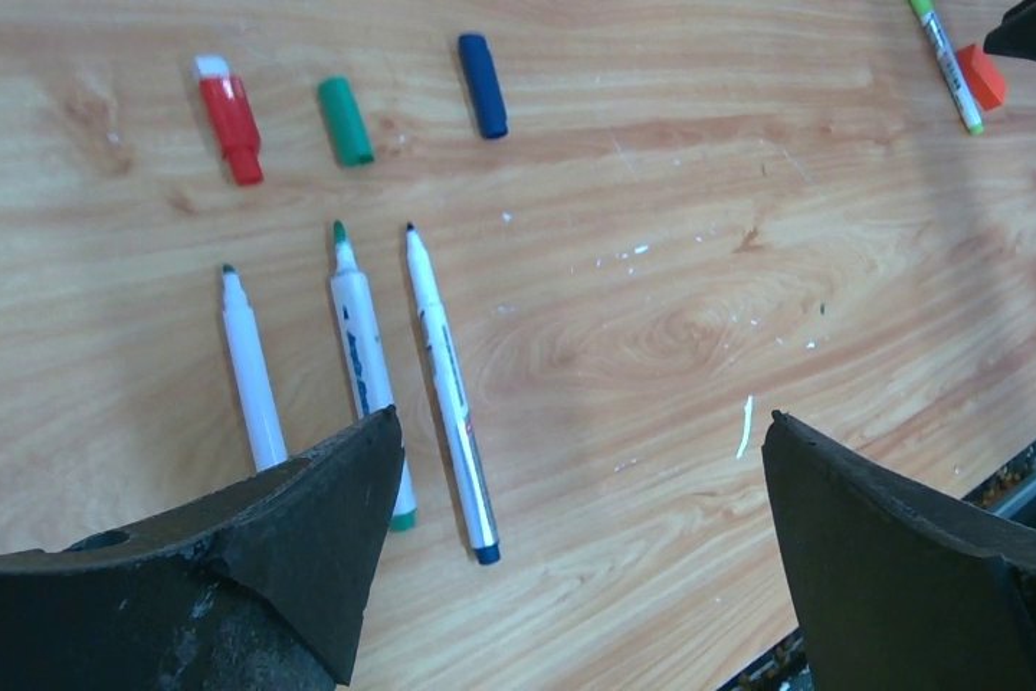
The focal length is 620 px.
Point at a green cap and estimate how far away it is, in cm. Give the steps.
Position in the image: (338, 107)
Edge pixels: (330, 78), (359, 164)
Span in pixels = sqrt((359 - 330)^2 + (164 - 78)^2) = 91 px
Real span ≈ 3.2 cm
Distance from the camera = focal length * real span / span in pixels = 620 * 3.2 / 91 = 21.8 cm
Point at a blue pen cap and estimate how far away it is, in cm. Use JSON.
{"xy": [474, 49], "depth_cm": 25.4}
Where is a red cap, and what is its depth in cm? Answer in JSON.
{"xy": [241, 157], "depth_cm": 20.4}
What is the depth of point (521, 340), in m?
0.261
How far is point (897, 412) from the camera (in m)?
0.394
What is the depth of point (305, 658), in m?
0.098
